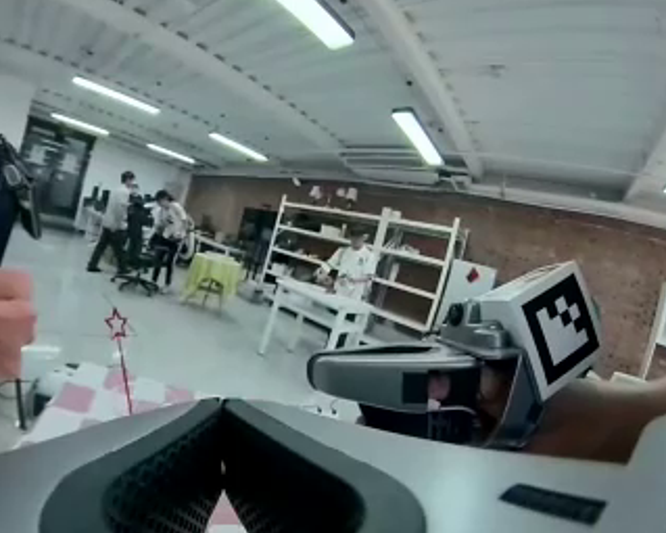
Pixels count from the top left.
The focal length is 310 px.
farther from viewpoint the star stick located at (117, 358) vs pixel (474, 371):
star stick located at (117, 358)
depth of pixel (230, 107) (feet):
13
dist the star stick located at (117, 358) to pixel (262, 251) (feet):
10
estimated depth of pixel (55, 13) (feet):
6
